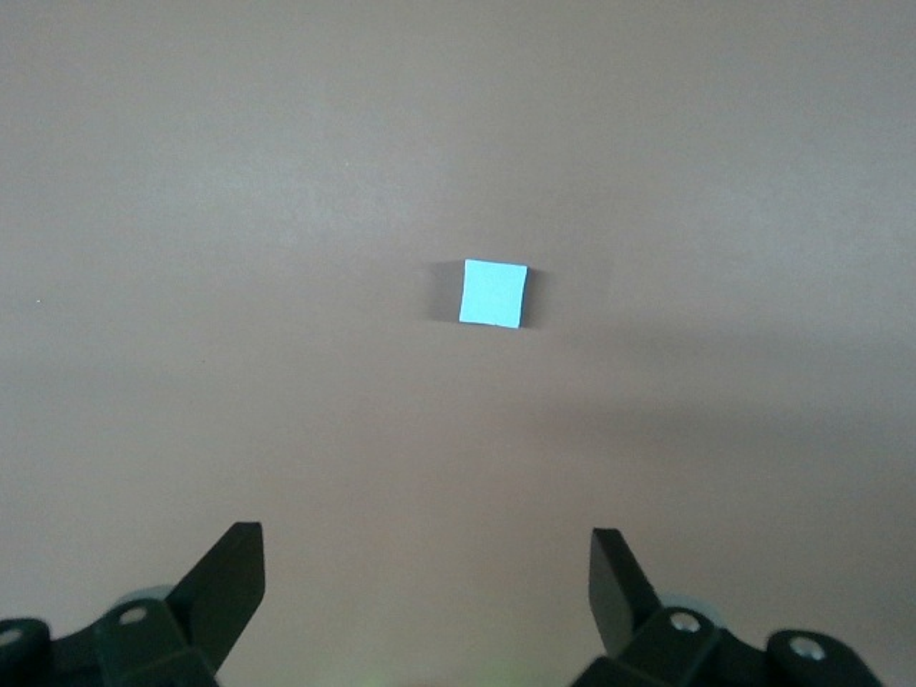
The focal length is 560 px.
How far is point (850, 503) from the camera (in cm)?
61.1
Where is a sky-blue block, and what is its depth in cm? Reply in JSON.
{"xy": [494, 285], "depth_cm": 53.5}
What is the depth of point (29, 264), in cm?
61.9
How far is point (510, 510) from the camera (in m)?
0.633
